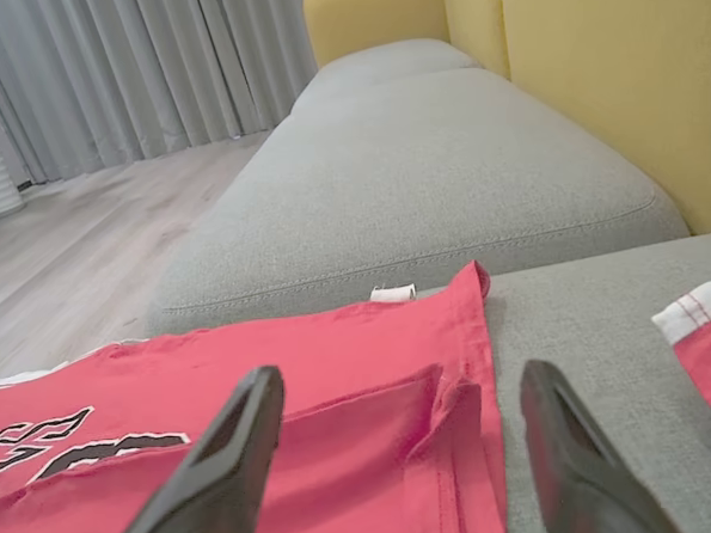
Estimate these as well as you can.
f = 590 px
Looking through the camera, the spot at pixel x=349, y=486 is about 20.4 centimetres away.
Checking the spot at pixel x=531, y=206 against the spot at pixel x=93, y=159, the farther from the camera turns out to be the spot at pixel x=93, y=159.
The picture puts the spot at pixel x=625, y=385 at a depth of 24.0 centimetres.
The camera is separated from the spot at pixel x=598, y=100 by 80.2 centimetres.
Taking depth into account, the spot at pixel x=531, y=206 and the spot at pixel x=428, y=170 are 14.8 centimetres apart.
distance from the spot at pixel x=625, y=385 to the spot at pixel x=93, y=159 is roughly 393.7 centimetres
Along the camera's viewing axis, the spot at pixel x=428, y=170 is 66.9 centimetres out.
distance from the spot at pixel x=598, y=100 to the spot at pixel x=349, y=486 is roughly 74.7 centimetres
